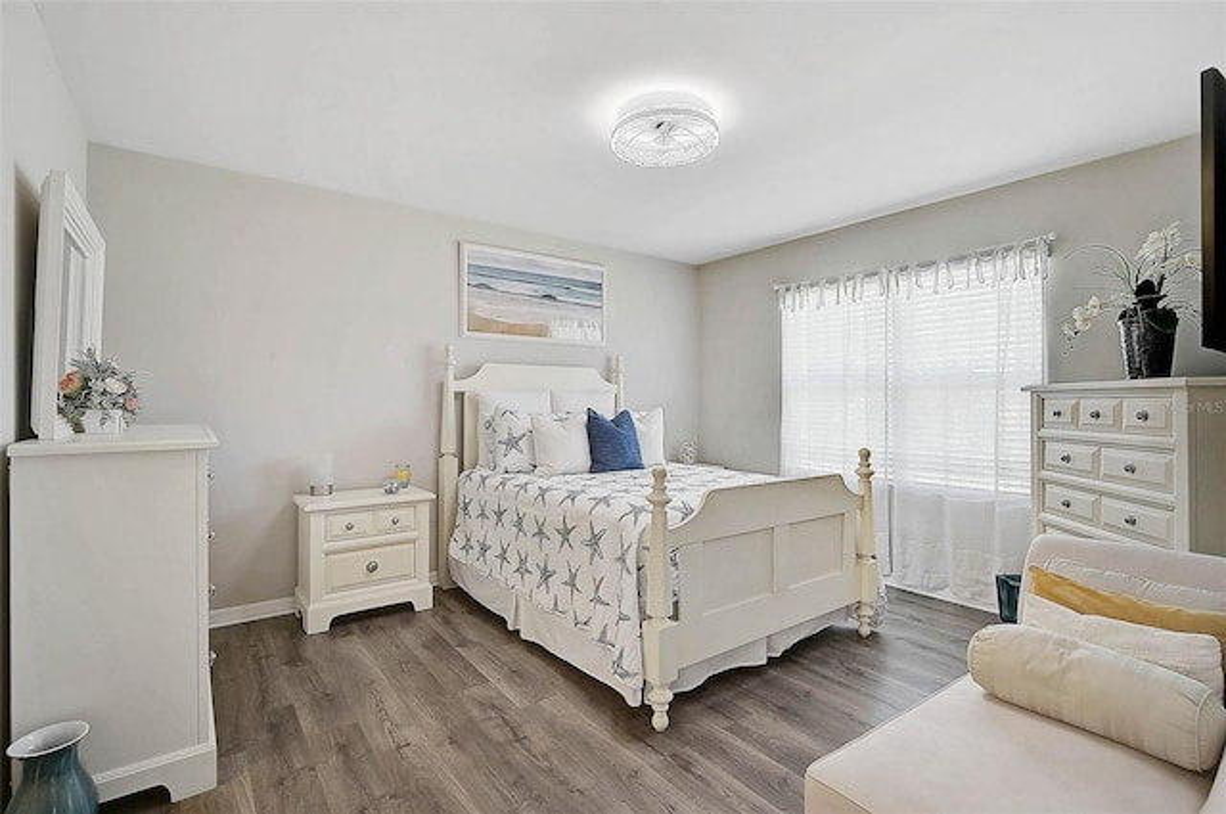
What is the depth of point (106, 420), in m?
1.971
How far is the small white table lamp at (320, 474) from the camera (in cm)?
324.4
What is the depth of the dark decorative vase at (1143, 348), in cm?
244.3
